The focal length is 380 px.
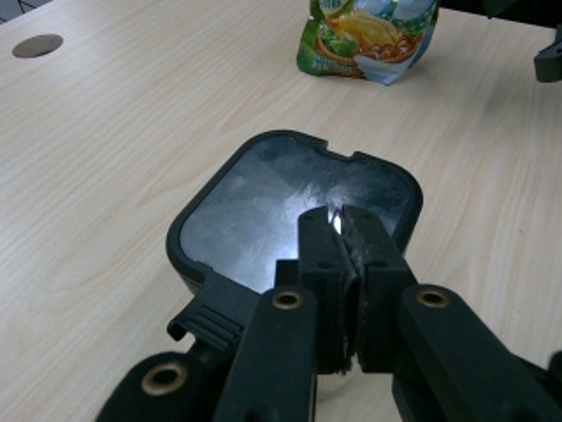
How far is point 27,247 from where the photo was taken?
0.805 feet

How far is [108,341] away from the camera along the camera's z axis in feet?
0.662

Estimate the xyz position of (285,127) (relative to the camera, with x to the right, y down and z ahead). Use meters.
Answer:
(0.004, -0.064, 0.295)

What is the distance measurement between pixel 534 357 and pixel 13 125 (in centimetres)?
39.9

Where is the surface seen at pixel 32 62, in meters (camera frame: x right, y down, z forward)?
(-0.244, -0.146, 0.389)

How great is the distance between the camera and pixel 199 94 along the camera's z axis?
1.088 ft

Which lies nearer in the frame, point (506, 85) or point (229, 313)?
point (229, 313)

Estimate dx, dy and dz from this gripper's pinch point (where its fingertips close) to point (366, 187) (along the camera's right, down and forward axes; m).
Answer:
(0.014, -0.016, 0.023)

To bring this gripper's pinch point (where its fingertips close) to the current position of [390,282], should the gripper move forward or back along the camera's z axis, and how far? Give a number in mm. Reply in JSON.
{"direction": "back", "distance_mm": 37}

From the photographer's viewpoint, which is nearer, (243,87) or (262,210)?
(262,210)

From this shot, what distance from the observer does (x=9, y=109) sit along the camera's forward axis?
340 millimetres

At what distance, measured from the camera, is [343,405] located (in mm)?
172

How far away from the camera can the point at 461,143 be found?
0.886 ft

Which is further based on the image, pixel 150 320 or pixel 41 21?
pixel 41 21

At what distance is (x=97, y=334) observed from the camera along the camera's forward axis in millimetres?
205

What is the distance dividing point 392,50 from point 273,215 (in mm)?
227

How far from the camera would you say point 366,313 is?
0.077 metres

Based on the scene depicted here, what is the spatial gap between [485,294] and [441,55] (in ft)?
0.796

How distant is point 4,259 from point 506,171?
326mm

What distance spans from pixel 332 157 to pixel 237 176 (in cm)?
3.7

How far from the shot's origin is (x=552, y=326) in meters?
0.183

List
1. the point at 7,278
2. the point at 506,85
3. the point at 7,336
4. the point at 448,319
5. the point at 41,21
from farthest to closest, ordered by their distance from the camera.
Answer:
the point at 41,21 > the point at 506,85 > the point at 7,278 > the point at 7,336 > the point at 448,319

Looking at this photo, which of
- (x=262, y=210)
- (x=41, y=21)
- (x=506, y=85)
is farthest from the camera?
(x=41, y=21)

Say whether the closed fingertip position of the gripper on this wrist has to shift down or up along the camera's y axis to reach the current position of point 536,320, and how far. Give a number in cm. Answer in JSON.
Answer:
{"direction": "down", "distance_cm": 4.9}

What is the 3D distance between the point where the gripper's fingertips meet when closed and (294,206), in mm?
23

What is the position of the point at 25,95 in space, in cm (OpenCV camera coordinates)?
(-22.7, -10.3, 35.3)
